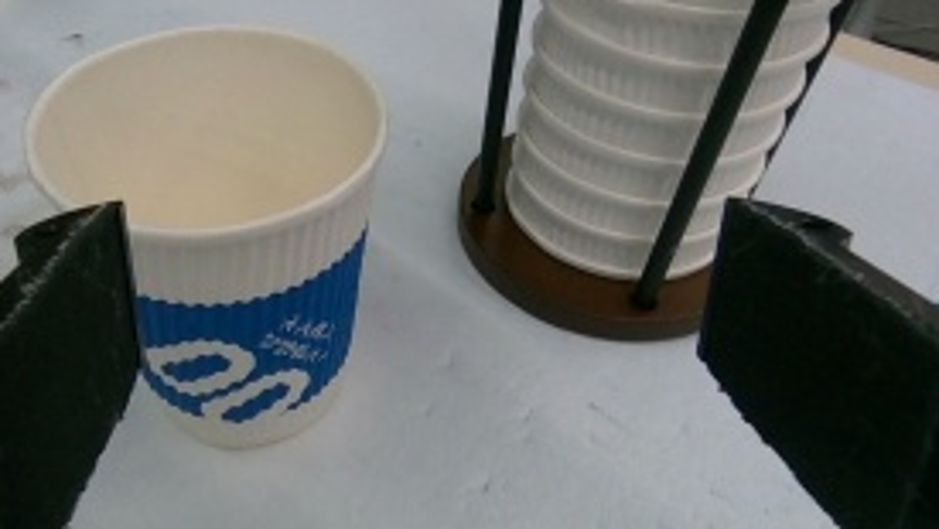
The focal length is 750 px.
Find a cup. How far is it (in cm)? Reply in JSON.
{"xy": [213, 124], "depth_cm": 19.5}
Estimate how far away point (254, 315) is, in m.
0.163
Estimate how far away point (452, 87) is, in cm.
34.0
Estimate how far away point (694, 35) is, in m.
0.178
